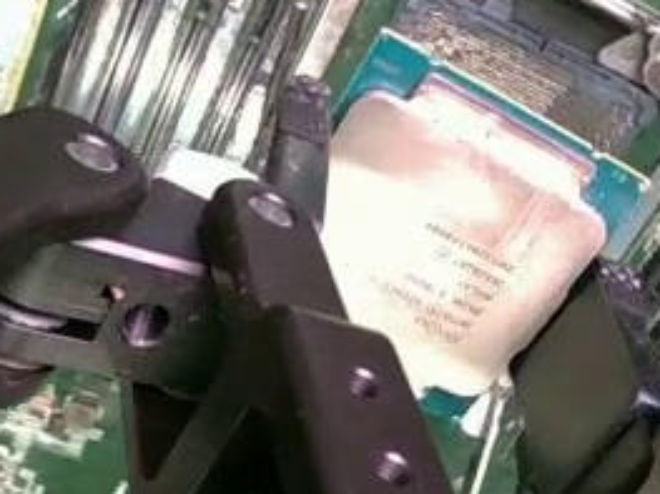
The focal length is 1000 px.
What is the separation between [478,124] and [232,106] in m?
0.064

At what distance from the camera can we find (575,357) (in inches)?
5.56

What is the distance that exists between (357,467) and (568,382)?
2.88 inches

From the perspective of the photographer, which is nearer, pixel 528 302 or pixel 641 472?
pixel 641 472

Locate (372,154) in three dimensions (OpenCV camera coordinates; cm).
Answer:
(0.6, -1.3, 14.0)

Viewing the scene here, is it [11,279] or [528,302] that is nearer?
[11,279]

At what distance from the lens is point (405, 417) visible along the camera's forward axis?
8.3cm

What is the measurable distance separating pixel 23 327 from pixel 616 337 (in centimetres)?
7.7

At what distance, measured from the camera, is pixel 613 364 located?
132 mm

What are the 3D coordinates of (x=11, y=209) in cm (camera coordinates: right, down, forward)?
(-2.9, -0.3, 9.2)

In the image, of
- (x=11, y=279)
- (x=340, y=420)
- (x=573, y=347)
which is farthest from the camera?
(x=573, y=347)

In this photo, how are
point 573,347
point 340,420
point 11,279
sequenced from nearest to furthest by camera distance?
point 340,420, point 11,279, point 573,347

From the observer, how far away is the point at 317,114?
14.0 centimetres

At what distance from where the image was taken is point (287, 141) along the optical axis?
0.434ft

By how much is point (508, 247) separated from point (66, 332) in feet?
0.224

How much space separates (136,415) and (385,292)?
0.168ft

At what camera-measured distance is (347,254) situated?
0.146m

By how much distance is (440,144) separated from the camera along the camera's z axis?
0.456ft

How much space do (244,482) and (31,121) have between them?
4.5 centimetres

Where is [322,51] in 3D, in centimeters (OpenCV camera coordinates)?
(-0.1, -3.6, 18.5)

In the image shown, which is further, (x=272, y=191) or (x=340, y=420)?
(x=272, y=191)

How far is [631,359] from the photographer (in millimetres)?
129

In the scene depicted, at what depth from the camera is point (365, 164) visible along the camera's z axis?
14.0cm
